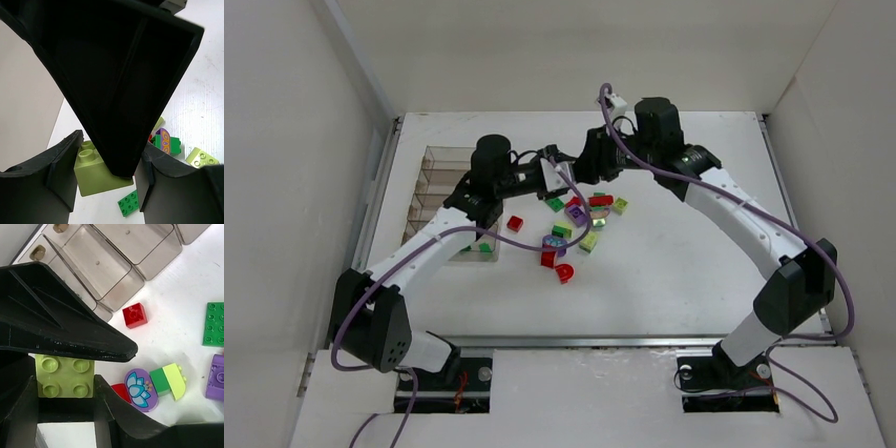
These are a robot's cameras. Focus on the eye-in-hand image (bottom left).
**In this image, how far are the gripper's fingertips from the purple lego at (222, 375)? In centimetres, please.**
My estimate: 26.4 cm.

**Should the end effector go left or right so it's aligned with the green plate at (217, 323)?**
That's right.

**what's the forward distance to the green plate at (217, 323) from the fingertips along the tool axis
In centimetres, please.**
16.9 cm in the pointing direction.

